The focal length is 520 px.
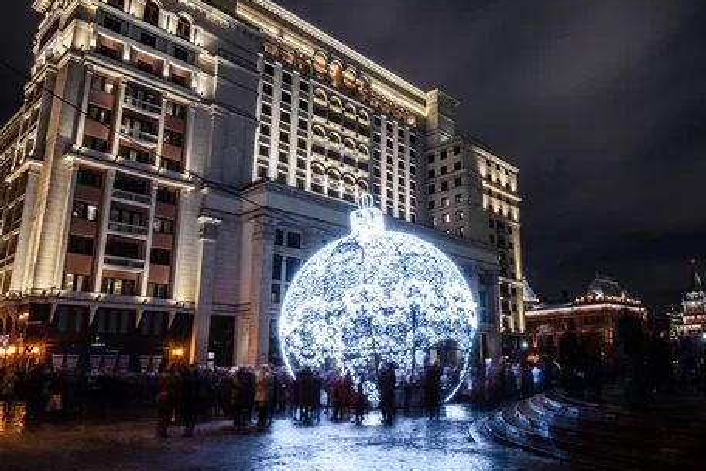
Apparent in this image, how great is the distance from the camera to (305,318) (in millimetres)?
18592

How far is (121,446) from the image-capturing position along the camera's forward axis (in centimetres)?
1112

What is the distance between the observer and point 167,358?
120 feet

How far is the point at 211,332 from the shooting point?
39432 millimetres

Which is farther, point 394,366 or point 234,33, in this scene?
point 234,33

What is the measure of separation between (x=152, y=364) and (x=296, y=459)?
30014mm

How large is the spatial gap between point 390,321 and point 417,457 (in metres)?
7.93

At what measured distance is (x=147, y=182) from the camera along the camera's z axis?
3870 cm

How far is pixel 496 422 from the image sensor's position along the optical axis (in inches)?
503

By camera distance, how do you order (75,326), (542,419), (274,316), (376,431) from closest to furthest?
(542,419)
(376,431)
(75,326)
(274,316)

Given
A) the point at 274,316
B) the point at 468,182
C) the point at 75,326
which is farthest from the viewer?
the point at 468,182

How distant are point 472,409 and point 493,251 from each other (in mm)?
45984

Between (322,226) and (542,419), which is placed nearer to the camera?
(542,419)

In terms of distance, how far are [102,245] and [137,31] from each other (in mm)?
16749

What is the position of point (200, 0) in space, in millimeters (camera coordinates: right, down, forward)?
(-12815, -19826, 44576)

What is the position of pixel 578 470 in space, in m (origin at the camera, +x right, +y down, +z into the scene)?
(3.30, 3.43, 7.58)

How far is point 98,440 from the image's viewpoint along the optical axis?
1217 centimetres

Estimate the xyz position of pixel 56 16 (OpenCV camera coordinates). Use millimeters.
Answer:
(-22048, -16387, 40224)

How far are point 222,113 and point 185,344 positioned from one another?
737 inches

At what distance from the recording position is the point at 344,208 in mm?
46364

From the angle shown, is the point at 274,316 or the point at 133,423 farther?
the point at 274,316

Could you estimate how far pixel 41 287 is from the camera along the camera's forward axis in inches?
1284

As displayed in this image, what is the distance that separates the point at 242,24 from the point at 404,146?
2695 cm
